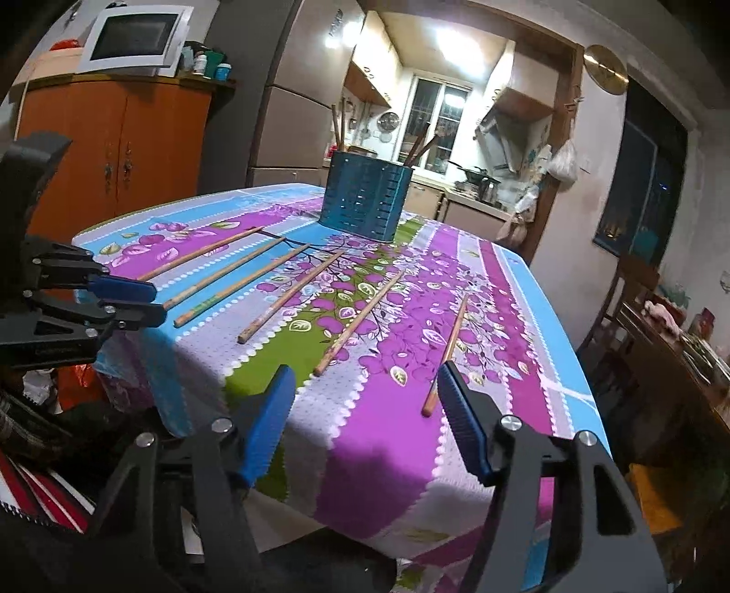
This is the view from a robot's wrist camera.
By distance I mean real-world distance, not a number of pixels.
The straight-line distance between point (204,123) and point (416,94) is 127 in.
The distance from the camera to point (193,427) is 8 in.
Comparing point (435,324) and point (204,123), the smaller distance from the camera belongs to point (435,324).
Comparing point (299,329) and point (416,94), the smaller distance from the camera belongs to point (299,329).
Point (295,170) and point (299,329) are 47 in apart.
